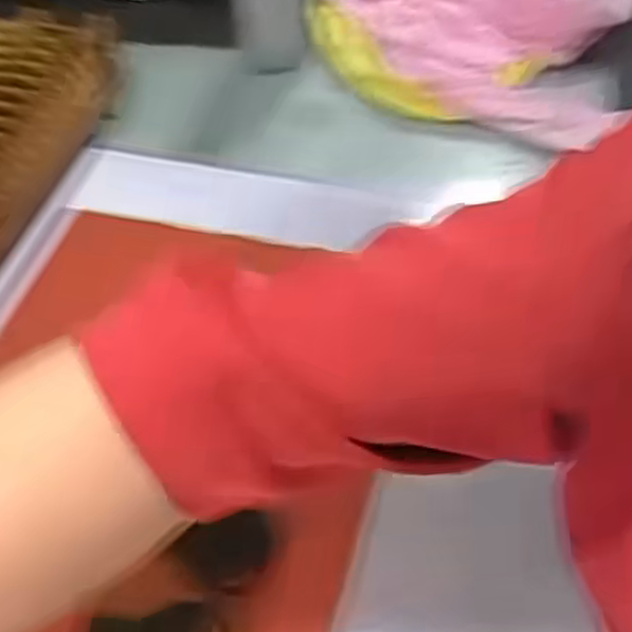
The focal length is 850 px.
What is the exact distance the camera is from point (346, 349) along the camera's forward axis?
0.273 metres

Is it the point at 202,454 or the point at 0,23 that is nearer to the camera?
the point at 202,454

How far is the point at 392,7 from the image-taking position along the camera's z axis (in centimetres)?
69.0

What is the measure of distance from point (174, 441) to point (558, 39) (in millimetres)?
529

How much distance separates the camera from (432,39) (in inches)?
26.07

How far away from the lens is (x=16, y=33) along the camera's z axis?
0.590 metres

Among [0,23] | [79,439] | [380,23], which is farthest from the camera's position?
[380,23]

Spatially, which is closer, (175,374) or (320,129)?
(175,374)

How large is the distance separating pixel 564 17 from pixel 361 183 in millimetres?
229

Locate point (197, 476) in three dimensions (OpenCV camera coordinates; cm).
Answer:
(-4.1, 5.6, 29.6)

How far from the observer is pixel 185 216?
61.6cm

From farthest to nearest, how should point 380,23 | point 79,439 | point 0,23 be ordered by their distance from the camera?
point 380,23 > point 0,23 > point 79,439

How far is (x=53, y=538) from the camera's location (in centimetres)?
27.2

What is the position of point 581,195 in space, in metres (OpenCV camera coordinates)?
(0.083, -0.038, 0.262)

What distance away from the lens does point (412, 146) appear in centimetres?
62.6

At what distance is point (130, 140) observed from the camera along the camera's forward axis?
656 mm

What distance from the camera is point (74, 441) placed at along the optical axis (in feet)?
0.892

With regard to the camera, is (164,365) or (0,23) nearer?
(164,365)

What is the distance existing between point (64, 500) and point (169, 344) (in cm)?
5.9

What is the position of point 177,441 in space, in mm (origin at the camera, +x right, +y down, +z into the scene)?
(-46, 42, 285)

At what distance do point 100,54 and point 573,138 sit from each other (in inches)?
14.06

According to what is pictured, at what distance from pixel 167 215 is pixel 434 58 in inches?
9.52

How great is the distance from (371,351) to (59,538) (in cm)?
11.5
